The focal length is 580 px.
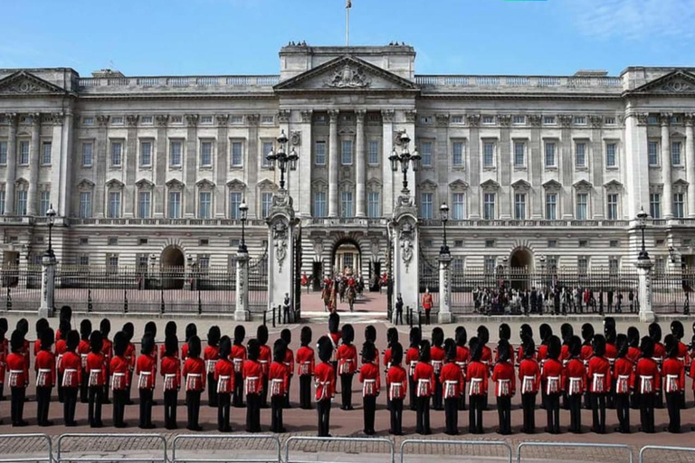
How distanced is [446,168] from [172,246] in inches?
1008

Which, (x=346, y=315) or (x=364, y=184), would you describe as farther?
(x=364, y=184)

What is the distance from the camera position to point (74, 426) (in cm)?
977

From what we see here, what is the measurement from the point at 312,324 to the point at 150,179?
3345 cm

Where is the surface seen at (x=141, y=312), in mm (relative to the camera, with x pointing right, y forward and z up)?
(-9089, 25578, -3576)

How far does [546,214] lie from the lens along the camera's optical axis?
5181 cm

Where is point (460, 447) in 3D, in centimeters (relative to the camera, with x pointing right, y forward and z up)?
(170, 872, -325)

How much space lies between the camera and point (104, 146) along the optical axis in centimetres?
5303

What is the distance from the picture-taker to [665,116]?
50.9 m

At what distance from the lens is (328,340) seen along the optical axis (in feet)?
32.1

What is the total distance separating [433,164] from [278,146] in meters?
13.9

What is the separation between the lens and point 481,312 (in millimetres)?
26438

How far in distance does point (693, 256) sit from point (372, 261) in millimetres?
27619

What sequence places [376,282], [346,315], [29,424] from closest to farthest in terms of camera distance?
[29,424] < [346,315] < [376,282]

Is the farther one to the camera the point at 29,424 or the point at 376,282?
the point at 376,282

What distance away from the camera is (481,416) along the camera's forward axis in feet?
31.7

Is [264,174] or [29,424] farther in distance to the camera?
[264,174]

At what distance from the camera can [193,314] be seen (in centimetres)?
2542

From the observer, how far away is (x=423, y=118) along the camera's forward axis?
171 feet

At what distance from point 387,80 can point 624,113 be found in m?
21.5

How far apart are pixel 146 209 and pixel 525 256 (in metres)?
34.7

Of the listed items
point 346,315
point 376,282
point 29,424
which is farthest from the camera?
point 376,282

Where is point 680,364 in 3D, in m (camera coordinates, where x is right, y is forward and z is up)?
(5.64, 9.80, -2.26)
